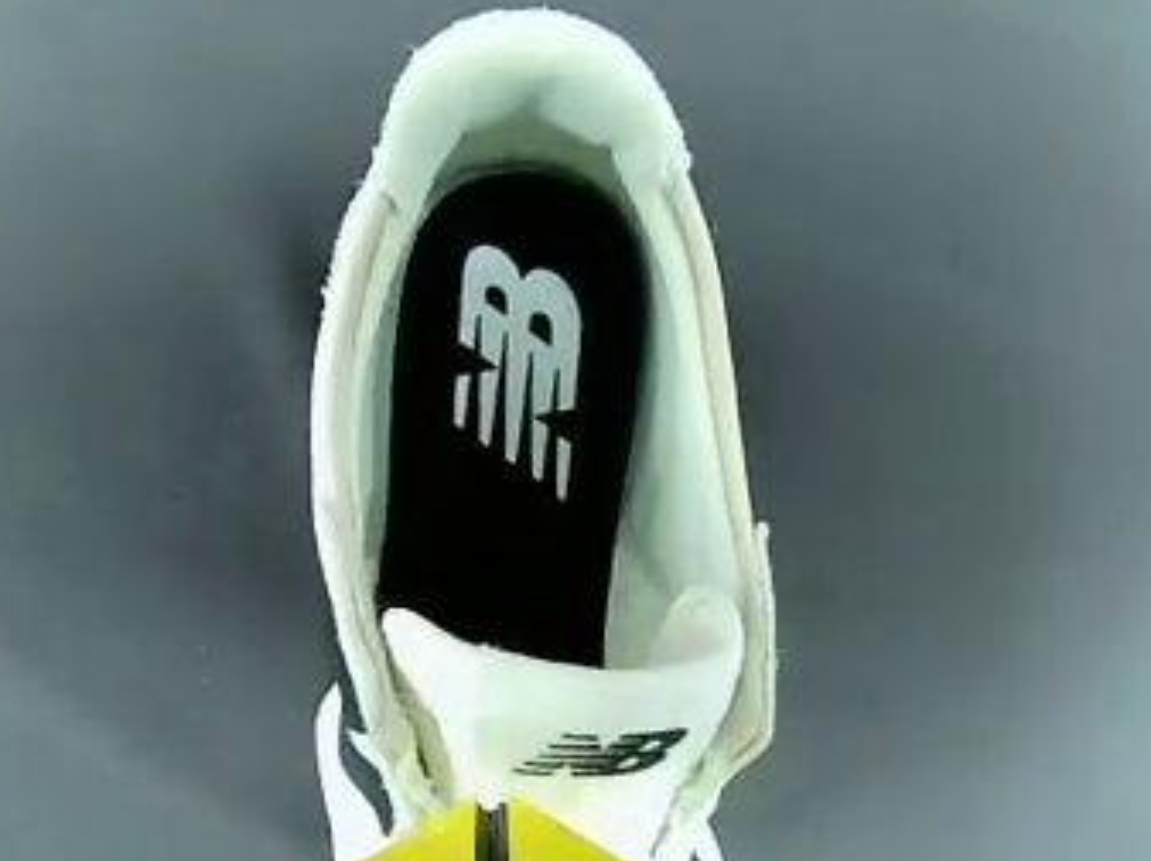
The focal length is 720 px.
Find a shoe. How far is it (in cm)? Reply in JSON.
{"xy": [544, 551], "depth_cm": 17.7}
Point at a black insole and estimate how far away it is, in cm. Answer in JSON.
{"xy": [520, 322], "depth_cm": 16.7}
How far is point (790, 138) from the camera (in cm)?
19.9
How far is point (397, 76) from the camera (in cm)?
19.7
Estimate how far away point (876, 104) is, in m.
0.20
